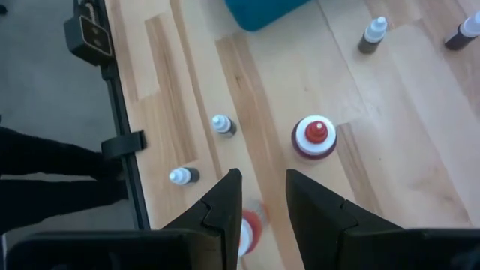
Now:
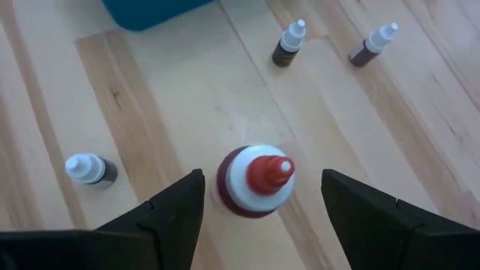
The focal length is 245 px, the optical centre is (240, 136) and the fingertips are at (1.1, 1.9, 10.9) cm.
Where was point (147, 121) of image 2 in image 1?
[256, 96]
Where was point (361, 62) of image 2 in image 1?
[456, 46]
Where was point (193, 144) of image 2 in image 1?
[286, 114]
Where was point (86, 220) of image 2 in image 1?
[218, 156]
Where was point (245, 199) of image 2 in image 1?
[306, 147]
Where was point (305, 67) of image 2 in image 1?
[391, 53]
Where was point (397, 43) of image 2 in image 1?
out of view
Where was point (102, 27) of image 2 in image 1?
[231, 30]
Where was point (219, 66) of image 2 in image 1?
[311, 55]
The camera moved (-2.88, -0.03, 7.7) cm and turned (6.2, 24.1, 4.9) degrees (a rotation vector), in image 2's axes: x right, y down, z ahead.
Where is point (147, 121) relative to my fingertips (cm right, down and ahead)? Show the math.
Match in image 1: (256, 96)
Lens distortion: small
With the camera's turn undone = (256, 96) rotated by (-6.2, -24.1, -4.9) degrees = (147, 125)
Parallax in y = 125 − 121 = 4 px, too small to triangulate
Depth by eye ≈ 19.2 cm
Right of the camera = (x − centre x) × depth ÷ focal length = (147 − 240) × 19.2 ÷ 245 = -7.3 cm
Down from the camera = (y − centre y) × depth ÷ focal length = (121 − 136) × 19.2 ÷ 245 = -1.2 cm
From the fingertips = (right, down, depth) − fingertips = (-7.3, -1.2, 19.2) − (1.1, 1.9, 10.9) = (-8.4, -3.1, 8.3) cm
Between the fingers? no
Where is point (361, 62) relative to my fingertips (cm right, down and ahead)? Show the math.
Match in image 1: (456, 46)
Lens distortion: small
With the camera's turn undone = (456, 46) rotated by (-6.2, -24.1, -4.9) degrees = (308, 81)
Parallax in x = 308 − 361 = -53 px
Pixels from centre = 308 − 240 = 68 px
Depth = (focal length × move right − pixels from centre × move ahead) ÷ parallax = (245 × (-2.88) − 68 × 7.7) ÷ (-53) = (-705.6 − 523.6) ÷ (-53) = -1229.2 ÷ (-53) = 23.2 cm
Right of the camera = (x − centre x) × depth ÷ focal length = (361 − 240) × 23.2 ÷ 245 = 11.5 cm
Down from the camera = (y − centre y) × depth ÷ focal length = (62 − 136) × 23.2 ÷ 245 = -7.0 cm
From the fingertips = (right, down, depth) − fingertips = (11.5, -7.0, 23.2) − (1.1, 1.9, 10.9) = (10.4, -8.9, 12.3) cm
Between the fingers? no
